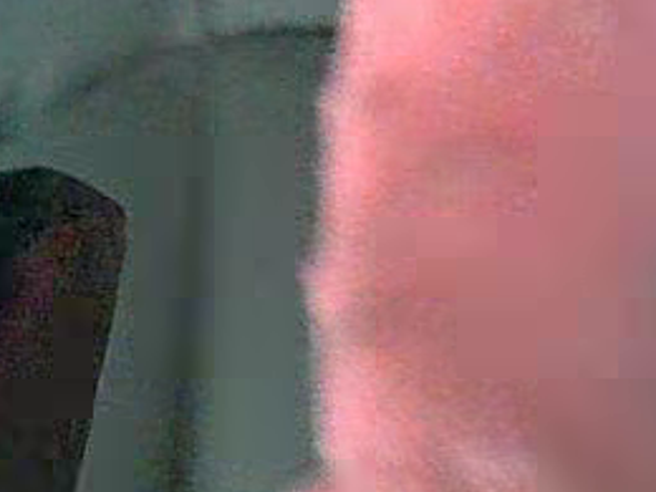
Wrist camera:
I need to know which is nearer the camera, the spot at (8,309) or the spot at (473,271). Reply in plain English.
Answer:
Of the spot at (8,309) and the spot at (473,271), the lower depth value goes to the spot at (8,309).
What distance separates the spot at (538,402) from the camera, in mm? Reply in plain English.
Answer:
The spot at (538,402) is at a depth of 90 millimeters.
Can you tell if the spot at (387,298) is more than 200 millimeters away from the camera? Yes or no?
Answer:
No.
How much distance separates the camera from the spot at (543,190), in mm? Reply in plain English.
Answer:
Measured from the camera, the spot at (543,190) is 99 millimeters away.
